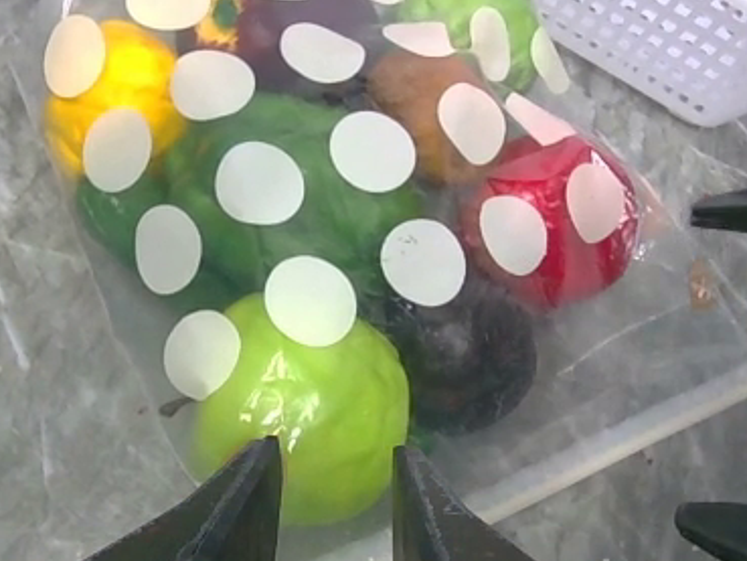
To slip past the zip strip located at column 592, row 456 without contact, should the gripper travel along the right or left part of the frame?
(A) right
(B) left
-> (B) left
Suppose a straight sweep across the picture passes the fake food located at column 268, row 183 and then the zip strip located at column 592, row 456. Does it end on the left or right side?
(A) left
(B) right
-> (B) right
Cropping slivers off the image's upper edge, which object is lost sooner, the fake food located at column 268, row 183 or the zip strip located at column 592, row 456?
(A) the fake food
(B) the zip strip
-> (A) the fake food
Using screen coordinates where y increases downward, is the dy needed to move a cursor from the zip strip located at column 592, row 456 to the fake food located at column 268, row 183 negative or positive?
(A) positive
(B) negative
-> (B) negative
